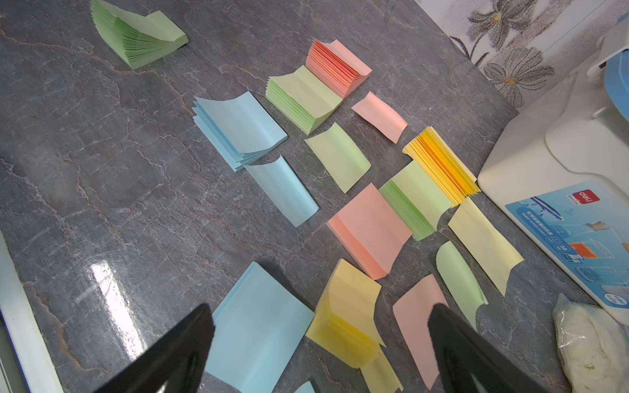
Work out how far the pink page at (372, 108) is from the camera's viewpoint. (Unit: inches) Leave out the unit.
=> 13.7
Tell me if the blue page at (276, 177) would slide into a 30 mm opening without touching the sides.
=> no
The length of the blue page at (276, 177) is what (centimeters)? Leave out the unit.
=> 8.1
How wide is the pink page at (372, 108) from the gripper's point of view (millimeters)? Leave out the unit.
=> 40
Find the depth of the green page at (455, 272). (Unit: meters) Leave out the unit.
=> 0.277
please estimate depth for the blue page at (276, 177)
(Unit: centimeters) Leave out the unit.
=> 26.9
